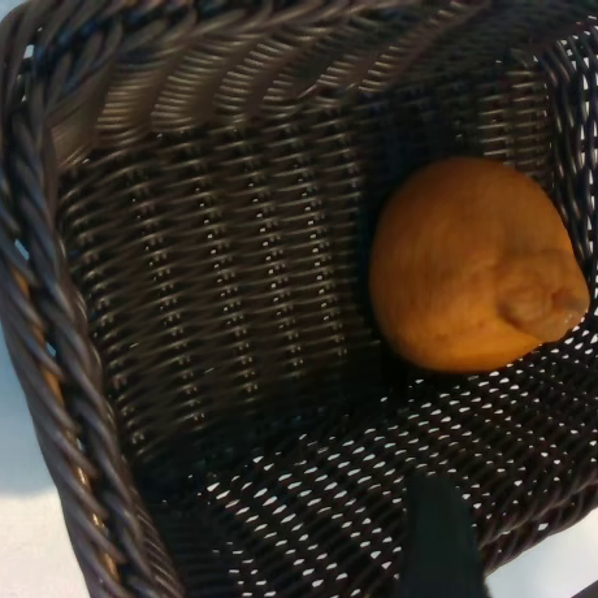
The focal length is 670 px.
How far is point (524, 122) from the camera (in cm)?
20.7
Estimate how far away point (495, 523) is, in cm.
16.2
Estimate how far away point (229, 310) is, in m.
0.177
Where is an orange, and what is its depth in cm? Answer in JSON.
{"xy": [473, 267], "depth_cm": 16.6}
